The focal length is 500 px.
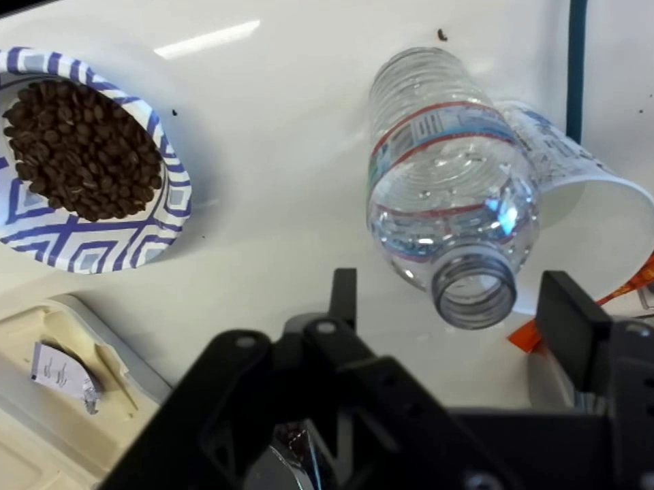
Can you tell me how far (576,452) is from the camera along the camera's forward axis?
8.3cm

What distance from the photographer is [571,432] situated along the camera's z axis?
0.088 m

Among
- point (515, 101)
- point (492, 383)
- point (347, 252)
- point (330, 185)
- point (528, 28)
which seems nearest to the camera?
point (528, 28)

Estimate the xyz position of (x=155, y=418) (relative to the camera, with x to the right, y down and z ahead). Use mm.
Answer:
(-31, 32, 94)

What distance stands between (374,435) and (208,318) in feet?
1.207

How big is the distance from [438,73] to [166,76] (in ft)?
0.554

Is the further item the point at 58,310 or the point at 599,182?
the point at 58,310

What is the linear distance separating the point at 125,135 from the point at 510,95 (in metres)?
0.247

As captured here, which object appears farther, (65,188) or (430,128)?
(65,188)

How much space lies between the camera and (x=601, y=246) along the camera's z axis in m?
0.253

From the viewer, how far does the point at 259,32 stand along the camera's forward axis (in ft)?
0.976

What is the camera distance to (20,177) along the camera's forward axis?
1.165 feet

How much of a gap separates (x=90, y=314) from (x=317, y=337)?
363 mm

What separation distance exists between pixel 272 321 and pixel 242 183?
0.135 meters

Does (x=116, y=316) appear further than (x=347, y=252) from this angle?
Yes

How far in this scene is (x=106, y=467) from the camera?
536mm

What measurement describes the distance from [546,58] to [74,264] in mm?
341

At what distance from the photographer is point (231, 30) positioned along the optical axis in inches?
11.73

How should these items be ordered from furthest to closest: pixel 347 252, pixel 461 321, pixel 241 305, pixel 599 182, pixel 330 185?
1. pixel 241 305
2. pixel 347 252
3. pixel 330 185
4. pixel 599 182
5. pixel 461 321

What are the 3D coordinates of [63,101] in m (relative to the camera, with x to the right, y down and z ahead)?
(-0.163, -0.089, 0.321)

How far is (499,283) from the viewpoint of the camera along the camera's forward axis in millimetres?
147

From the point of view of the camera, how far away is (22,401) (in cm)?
47.6

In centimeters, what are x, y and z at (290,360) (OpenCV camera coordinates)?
(-0.8, 2.7, 11.9)
